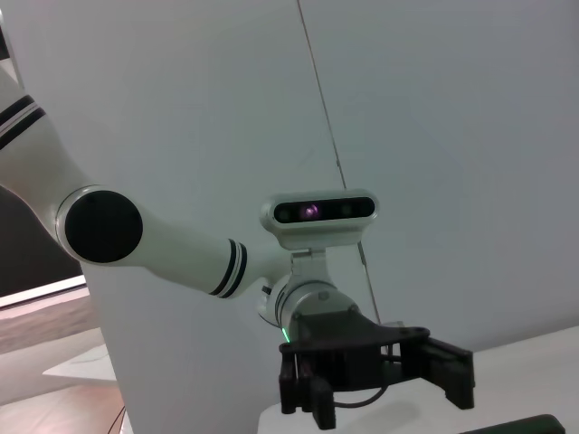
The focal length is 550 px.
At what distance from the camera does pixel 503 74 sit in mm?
815

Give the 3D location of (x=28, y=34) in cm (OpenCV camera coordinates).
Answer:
(-37.0, -25.5, 76.6)

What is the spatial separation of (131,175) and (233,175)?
14.7 cm

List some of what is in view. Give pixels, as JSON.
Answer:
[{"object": "case", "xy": [520, 425]}]

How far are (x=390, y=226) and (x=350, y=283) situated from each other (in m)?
0.106

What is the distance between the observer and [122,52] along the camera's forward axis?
77.7 cm

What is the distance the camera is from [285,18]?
785 mm

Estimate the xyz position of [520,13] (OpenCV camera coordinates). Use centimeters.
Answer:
(32.7, -29.9, 80.5)

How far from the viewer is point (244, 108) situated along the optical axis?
0.797 metres

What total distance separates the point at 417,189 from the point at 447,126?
0.338ft

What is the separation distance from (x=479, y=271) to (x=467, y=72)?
30.1 cm

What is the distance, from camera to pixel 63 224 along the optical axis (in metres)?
0.424

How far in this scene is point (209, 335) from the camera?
2.696ft

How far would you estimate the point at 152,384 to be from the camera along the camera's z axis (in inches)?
32.50

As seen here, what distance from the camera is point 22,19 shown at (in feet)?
2.506
